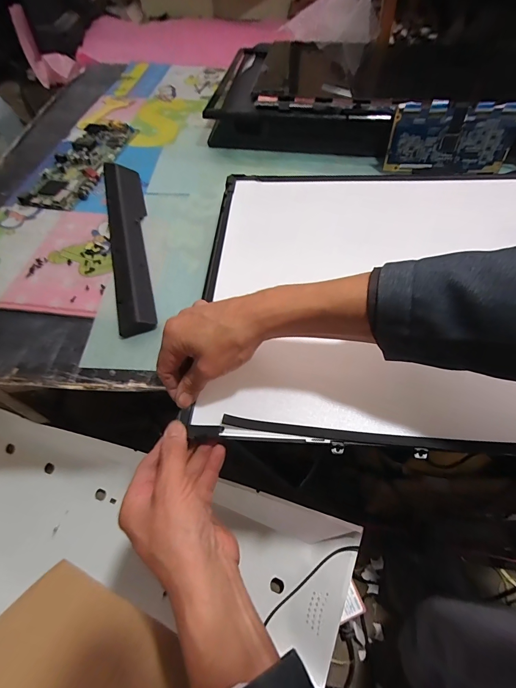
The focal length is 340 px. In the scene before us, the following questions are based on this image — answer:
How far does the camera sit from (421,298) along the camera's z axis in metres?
0.239

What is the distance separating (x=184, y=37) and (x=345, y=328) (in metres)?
1.419

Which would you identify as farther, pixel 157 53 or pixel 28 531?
pixel 157 53

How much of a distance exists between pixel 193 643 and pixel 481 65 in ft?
3.749

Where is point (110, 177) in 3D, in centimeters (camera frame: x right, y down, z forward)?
(-25.9, -29.1, 59.0)

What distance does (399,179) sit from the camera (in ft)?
1.658

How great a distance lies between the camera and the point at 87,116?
707mm

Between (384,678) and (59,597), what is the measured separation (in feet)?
1.457

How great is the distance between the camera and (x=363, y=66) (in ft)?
2.789

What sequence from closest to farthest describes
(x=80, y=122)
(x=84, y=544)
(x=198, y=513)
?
1. (x=198, y=513)
2. (x=84, y=544)
3. (x=80, y=122)

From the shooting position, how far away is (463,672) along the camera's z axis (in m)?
0.291

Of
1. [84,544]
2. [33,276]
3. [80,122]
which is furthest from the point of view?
[80,122]

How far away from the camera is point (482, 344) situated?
23.4 centimetres

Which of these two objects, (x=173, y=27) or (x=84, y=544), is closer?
(x=84, y=544)

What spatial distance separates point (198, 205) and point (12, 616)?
0.559 meters

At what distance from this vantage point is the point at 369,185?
1.699 feet

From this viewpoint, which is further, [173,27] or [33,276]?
[173,27]

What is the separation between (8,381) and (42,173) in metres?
0.408

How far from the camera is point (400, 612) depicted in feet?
1.554

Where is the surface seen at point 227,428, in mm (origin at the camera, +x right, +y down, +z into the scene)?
(-29, 81, 323)

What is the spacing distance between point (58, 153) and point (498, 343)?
0.771 m

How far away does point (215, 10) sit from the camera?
1.327 m

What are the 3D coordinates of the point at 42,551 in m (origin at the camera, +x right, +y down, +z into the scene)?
(-0.342, 0.330, 0.536)
